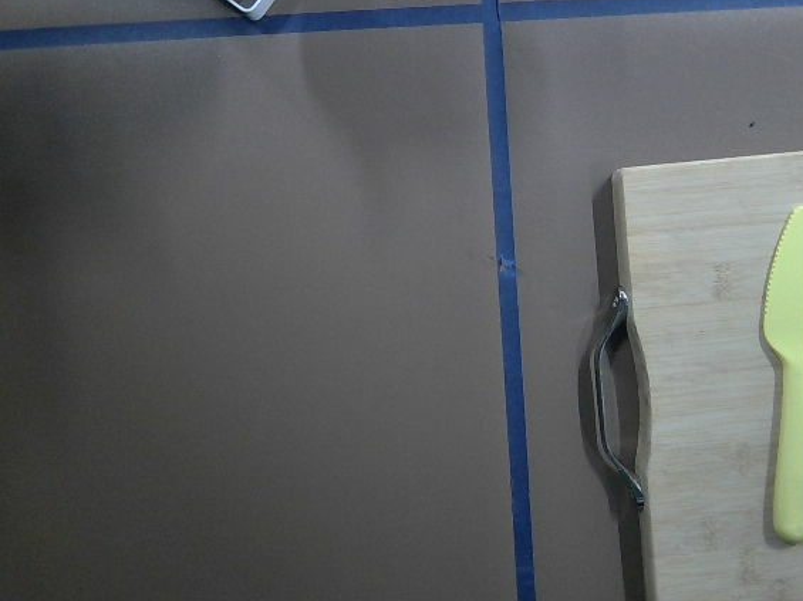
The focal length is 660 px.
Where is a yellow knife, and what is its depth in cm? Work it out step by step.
Location: (785, 324)
Opposite edges: (787, 219), (790, 542)
Apparent span = √((790 - 787)² + (542 - 219)²) = 323 px
Physical span ≈ 16.4 cm
Depth = focal length × physical span / apparent span = 660 × 16.4 / 323 = 33.5 cm
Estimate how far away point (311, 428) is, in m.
0.342
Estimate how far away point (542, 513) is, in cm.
34.9
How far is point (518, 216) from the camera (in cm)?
34.6
